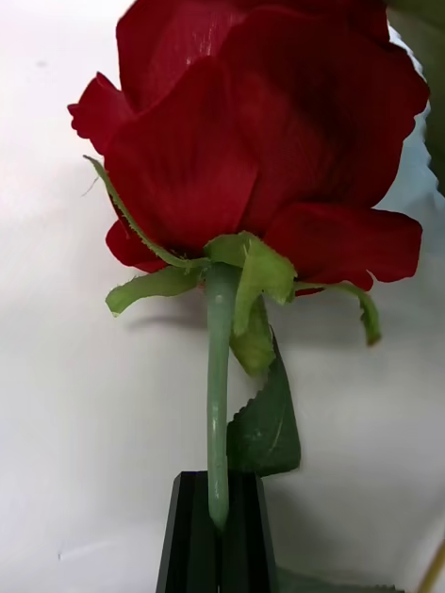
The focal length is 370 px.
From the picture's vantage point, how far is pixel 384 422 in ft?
0.42

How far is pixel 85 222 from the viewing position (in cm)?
13.7

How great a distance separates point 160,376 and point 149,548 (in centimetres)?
5.5

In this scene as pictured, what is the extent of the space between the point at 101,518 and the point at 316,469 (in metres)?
0.07

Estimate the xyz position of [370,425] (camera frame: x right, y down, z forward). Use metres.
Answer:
(0.052, 0.045, 0.128)

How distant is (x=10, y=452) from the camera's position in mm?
122

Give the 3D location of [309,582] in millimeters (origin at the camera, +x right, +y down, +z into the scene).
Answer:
(28, 91, 116)

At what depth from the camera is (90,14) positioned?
0.15 metres

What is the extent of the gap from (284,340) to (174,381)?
4.1 cm

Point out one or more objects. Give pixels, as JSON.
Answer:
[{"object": "rose", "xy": [261, 147]}]

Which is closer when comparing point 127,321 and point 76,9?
point 127,321

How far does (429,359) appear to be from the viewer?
133 mm

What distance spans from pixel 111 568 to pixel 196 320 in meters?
0.09

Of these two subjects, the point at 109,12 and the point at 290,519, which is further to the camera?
the point at 109,12

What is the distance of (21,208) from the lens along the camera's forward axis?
137mm

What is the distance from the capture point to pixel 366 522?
4.83 inches

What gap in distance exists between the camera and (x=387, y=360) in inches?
5.21

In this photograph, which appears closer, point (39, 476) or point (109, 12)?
point (39, 476)
